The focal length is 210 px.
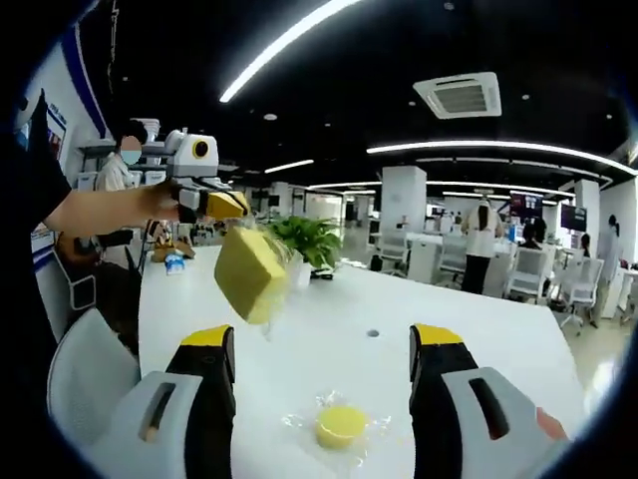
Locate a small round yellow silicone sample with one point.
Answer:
(340, 425)

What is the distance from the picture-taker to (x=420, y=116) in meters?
2.573

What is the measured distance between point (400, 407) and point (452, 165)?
6309mm

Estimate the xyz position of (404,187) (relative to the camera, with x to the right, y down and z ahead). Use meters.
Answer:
(2.258, -1.326, 5.294)

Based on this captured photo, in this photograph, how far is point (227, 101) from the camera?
224.7 centimetres

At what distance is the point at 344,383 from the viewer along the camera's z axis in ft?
1.167

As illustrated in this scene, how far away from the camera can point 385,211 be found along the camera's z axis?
554.4 centimetres

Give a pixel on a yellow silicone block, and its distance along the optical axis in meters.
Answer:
[249,271], 0.193 meters

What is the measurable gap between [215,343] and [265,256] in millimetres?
118

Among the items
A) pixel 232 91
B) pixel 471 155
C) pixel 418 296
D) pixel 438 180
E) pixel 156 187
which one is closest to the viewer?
pixel 156 187

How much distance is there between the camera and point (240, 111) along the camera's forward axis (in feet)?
9.317

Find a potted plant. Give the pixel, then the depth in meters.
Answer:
(314, 239), 0.844 meters

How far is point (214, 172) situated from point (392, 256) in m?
3.402

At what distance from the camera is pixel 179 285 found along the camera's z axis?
78.3cm

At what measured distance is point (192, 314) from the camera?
56.9 cm

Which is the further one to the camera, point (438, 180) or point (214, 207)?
point (438, 180)

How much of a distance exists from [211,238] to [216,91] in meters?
3.709

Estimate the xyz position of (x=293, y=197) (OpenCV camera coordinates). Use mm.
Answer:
(-776, -1111, 5907)

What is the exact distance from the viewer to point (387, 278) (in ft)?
3.546

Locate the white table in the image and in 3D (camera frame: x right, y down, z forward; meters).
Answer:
[478, 329], at (0.519, 0.308, 0.496)

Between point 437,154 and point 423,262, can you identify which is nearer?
point 423,262
